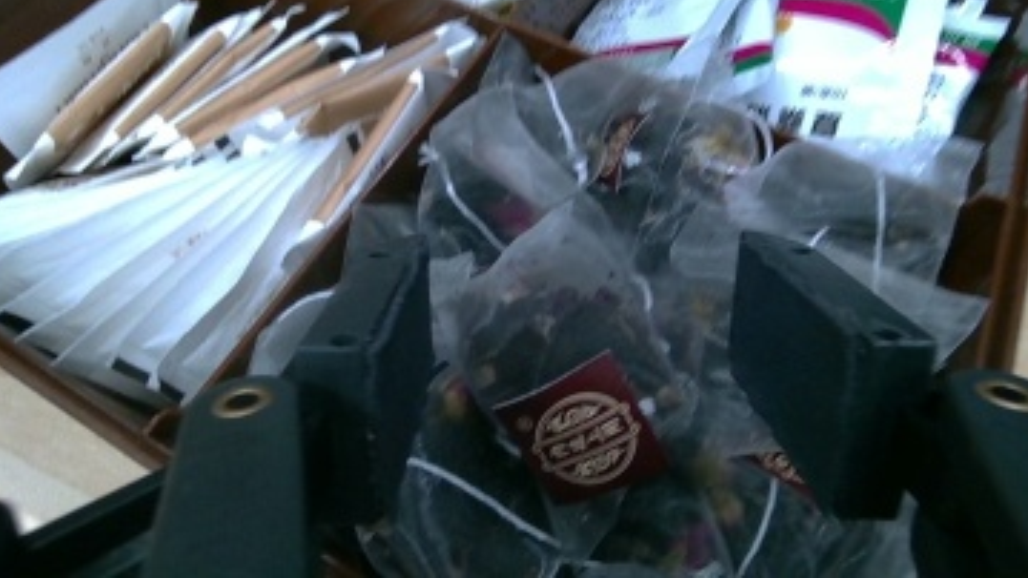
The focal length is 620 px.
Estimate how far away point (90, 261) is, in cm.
13.1
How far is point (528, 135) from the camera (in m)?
0.145
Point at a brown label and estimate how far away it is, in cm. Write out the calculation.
Position in the image: (576, 427)
Edge pixels: (532, 463), (636, 410)
Apparent span = sqrt((636 - 532)^2 + (463 - 410)^2) = 117 px
Real span ≈ 2.1 cm
Distance = focal length * real span / apparent span = 620 * 2.1 / 117 = 11.1 cm
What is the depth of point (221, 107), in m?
0.165
